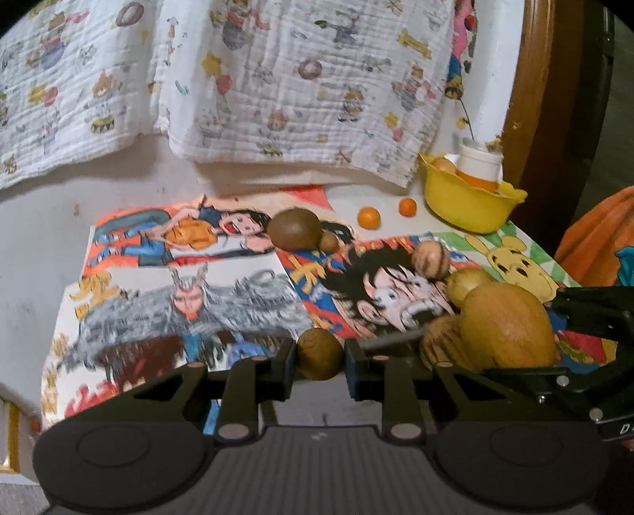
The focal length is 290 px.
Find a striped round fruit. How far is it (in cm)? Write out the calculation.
Pixel: (429, 260)
Edges: (426, 278), (436, 241)
Apparent size = √((436 - 426)² + (278 - 241)²) = 38 px
True size ≈ 4.8 cm
Distance = focal length × true size / apparent size = 290 × 4.8 / 38 = 36.6 cm
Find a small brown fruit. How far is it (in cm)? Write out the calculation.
Pixel: (320, 353)
Edges: (320, 327), (320, 380)
Apparent size = 380 - 327 = 53 px
True size ≈ 2.6 cm
Distance = focal length × true size / apparent size = 290 × 2.6 / 53 = 14.2 cm
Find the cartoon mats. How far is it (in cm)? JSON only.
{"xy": [222, 288], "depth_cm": 29.2}
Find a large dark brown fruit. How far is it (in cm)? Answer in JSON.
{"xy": [294, 228], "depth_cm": 35.0}
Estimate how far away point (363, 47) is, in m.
0.35
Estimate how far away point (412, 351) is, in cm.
25.5
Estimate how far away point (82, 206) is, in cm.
33.4
